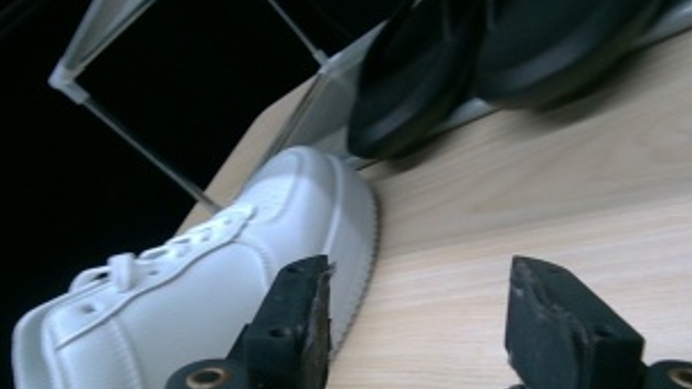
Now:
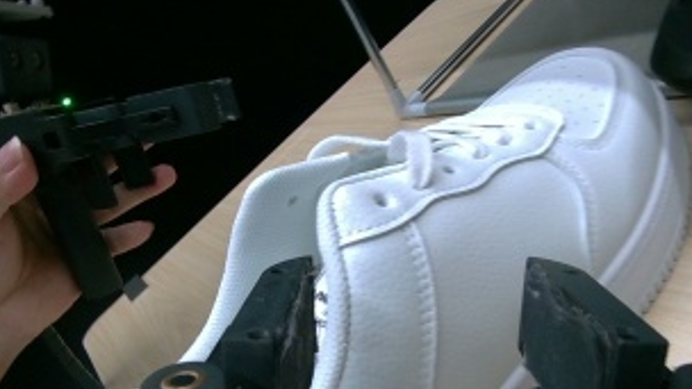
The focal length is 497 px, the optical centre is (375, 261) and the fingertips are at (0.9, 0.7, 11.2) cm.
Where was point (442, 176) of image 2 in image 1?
[146, 278]
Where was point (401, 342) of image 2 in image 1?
out of view
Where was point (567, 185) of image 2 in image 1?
[252, 255]
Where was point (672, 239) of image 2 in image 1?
[358, 267]
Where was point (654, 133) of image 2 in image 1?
[327, 198]
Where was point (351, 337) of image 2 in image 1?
out of view
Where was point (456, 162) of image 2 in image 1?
[162, 265]
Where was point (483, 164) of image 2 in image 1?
[182, 260]
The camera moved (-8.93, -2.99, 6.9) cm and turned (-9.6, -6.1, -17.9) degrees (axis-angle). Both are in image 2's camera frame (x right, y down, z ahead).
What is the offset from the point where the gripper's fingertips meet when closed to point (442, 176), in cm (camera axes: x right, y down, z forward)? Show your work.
Match in image 1: (146, 278)
Lens distortion: small
Corrected for the turn = (146, 278) rotated by (9.6, 6.1, 17.9) degrees = (221, 135)
Disparity in x = 221 - 442 = -221 px
Pixels from centre = 221 - 375 = -154 px
Depth = (focal length · move right - pixels from centre · move ahead) / disparity = (497 · (-8.93) - (-154) · 6.9) / (-221) = (-4438.21 - (-1062.6)) / (-221) = -3375.61 / (-221) = 15.3 cm
Right of the camera = (x - centre x) · depth / focal length = (442 - 375) · 15.3 / 497 = 2.1 cm
Down from the camera = (y - centre y) · depth / focal length = (176 - 261) · 15.3 / 497 = -2.6 cm
From the fingertips = (right, down, depth) - fingertips = (2.1, -2.6, 15.3) - (0.9, 0.7, 11.2) = (1.2, -3.3, 4.1) cm
Between the fingers? no
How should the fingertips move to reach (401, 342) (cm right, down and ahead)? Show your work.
Match in image 1: out of view, so can't triangulate
Depth by eye ≈ 12.6 cm
Right of the camera = (x - centre x) · depth / focal length = (401 - 375) · 12.6 / 497 = 0.7 cm
Down from the camera = (y - centre y) · depth / focal length = (342 - 261) · 12.6 / 497 = 2.1 cm
From the fingertips = (right, down, depth) - fingertips = (0.7, 2.1, 12.6) - (0.9, 0.7, 11.2) = (-0.2, 1.4, 1.4) cm
Between the fingers? maybe
